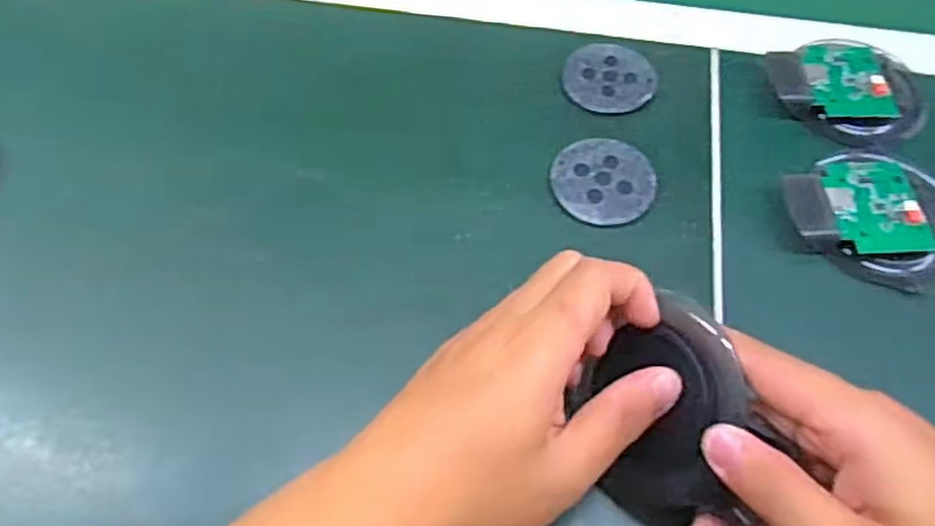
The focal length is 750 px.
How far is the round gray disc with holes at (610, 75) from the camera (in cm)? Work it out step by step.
Edges: (560, 79), (658, 79)
Actual size ~ 6.6 cm
Apparent size = 658 - 560 = 98 px
Depth = focal length * actual size / apparent size = 750 * 6.6 / 98 = 50.5 cm
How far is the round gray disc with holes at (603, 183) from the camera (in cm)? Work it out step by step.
Edges: (549, 183), (658, 183)
Actual size ~ 6.7 cm
Apparent size = 658 - 549 = 109 px
Depth = focal length * actual size / apparent size = 750 * 6.7 / 109 = 46.1 cm
